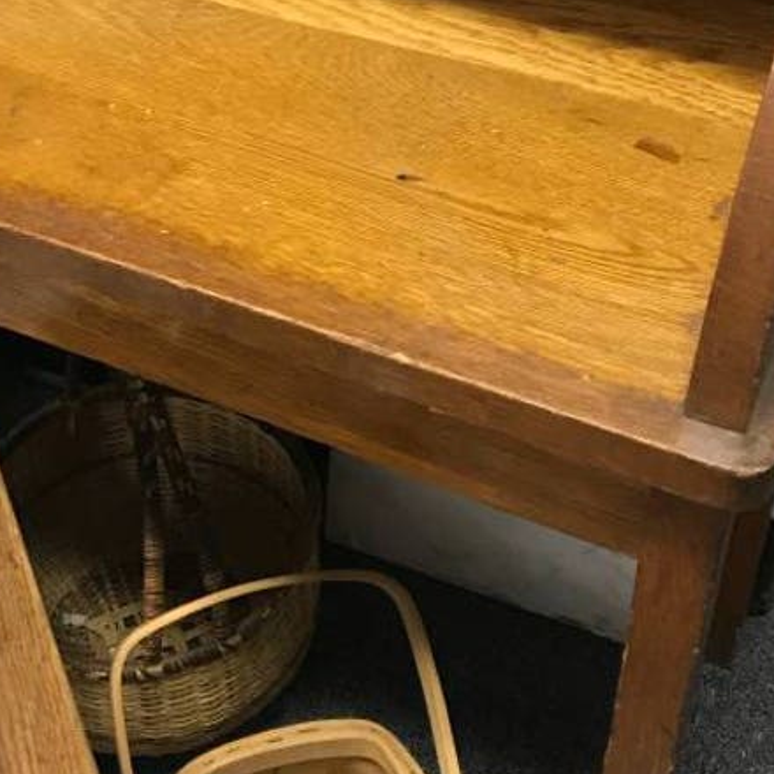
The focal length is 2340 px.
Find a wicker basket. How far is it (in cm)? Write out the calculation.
Position in the image: (109, 565)
Edges: (94, 391), (233, 729)
Apparent size = √((233 - 94)² + (729 - 391)²) = 365 px
Actual size ≈ 26.3 cm
Distance = focal length × actual size / apparent size = 2340 × 26.3 / 365 = 168.6 cm
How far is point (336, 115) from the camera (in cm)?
123.2
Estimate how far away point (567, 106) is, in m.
1.231
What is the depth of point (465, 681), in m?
1.621
